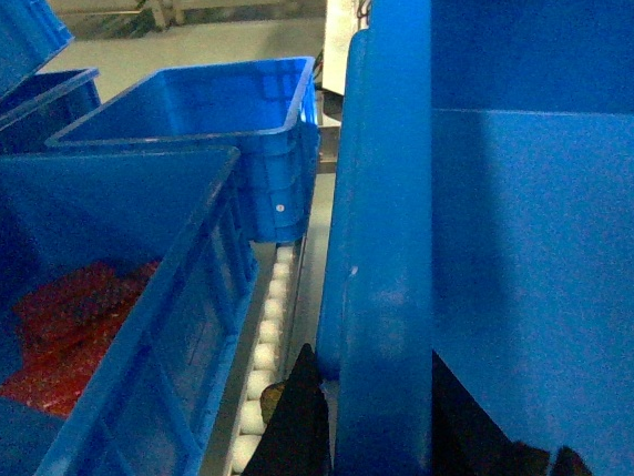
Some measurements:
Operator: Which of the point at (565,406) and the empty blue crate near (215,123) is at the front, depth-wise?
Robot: the point at (565,406)
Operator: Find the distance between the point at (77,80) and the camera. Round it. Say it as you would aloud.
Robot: eighty-six centimetres
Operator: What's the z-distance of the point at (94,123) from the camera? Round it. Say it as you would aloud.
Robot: sixty-nine centimetres
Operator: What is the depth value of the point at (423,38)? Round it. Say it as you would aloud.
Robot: ten centimetres
